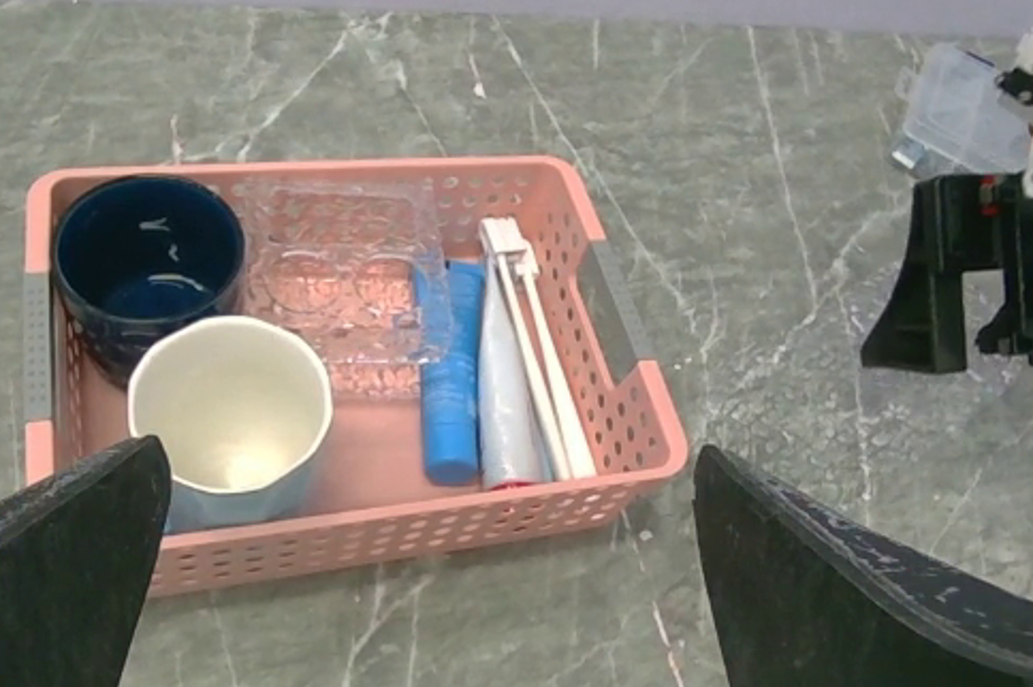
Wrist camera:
**Judging by the image, how wide do you think the white cup is?**
Probably around 8.0cm.

**Can you tell me which is farther away, the pink basket or the dark blue mug?**
The dark blue mug is further away.

**Kindly provide the distance between the dark blue mug at pixel (x=150, y=252) and the pink basket at pixel (x=387, y=525).**
approx 19.7cm

